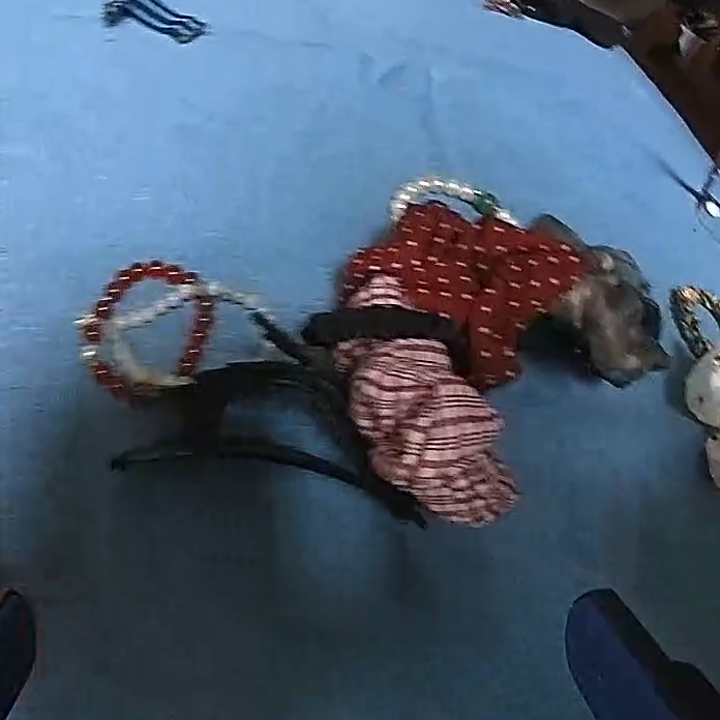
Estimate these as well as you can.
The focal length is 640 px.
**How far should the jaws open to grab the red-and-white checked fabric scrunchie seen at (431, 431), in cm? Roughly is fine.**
around 4 cm

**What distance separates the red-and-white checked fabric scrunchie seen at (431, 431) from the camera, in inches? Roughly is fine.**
around 7 in

